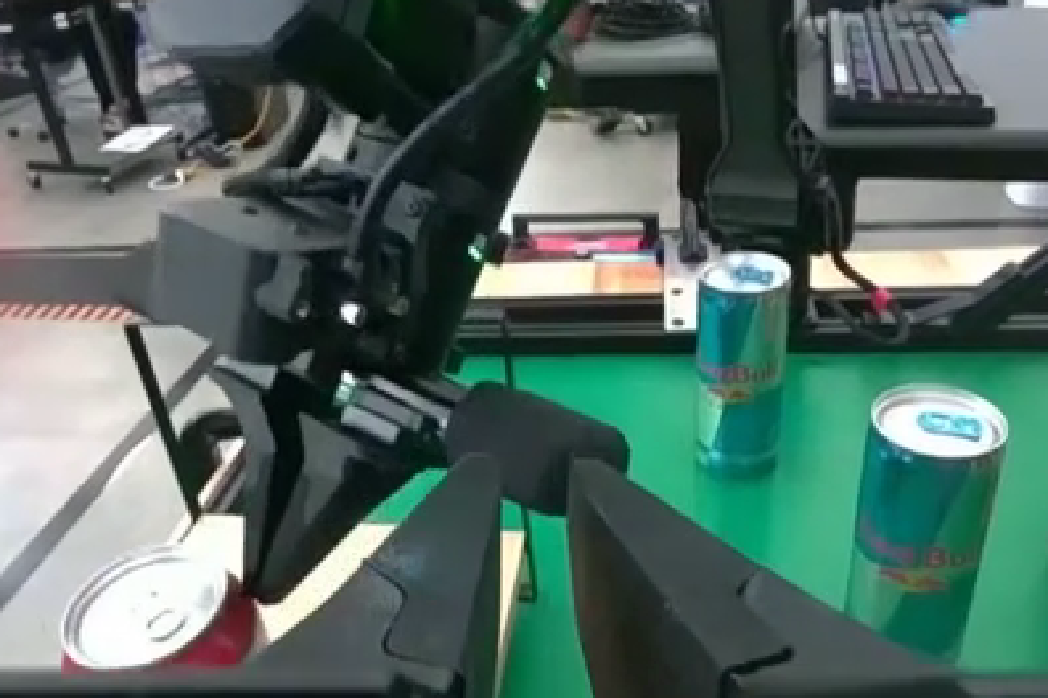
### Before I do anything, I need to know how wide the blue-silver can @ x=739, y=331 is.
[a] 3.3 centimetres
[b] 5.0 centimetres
b

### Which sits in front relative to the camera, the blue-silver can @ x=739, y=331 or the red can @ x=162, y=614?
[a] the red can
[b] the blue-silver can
a

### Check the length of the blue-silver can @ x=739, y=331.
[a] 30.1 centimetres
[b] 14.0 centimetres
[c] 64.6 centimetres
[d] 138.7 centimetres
b

